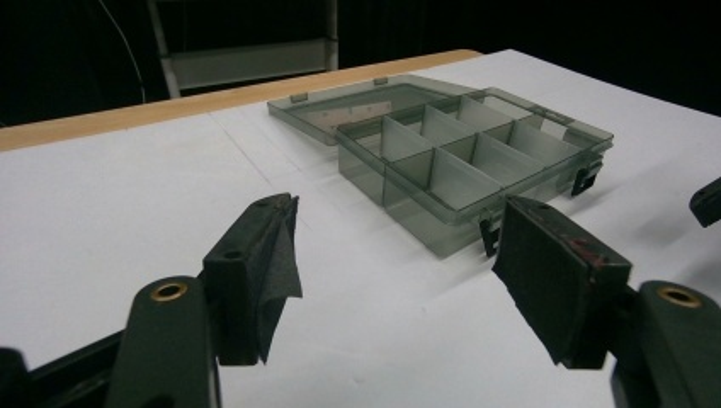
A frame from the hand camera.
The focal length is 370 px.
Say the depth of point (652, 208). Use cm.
30.1 centimetres.
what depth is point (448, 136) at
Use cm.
32.7 centimetres.
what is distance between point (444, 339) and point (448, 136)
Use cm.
18.9 centimetres.
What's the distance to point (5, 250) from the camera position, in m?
0.227 metres.
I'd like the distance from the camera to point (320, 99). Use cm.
43.5 centimetres.
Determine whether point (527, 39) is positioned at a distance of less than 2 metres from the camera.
Yep.
